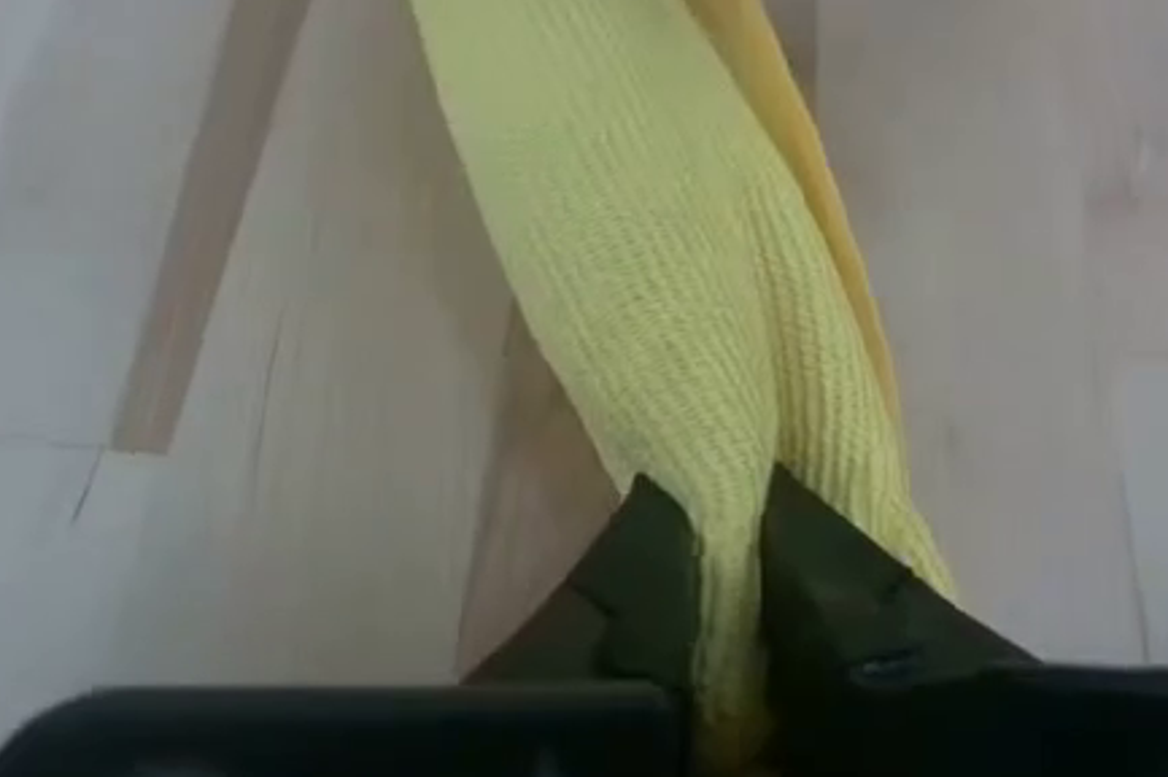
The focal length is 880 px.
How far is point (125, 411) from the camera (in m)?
0.112
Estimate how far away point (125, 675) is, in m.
0.100
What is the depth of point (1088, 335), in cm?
12.1
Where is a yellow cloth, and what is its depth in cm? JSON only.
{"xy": [678, 279], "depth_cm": 10.6}
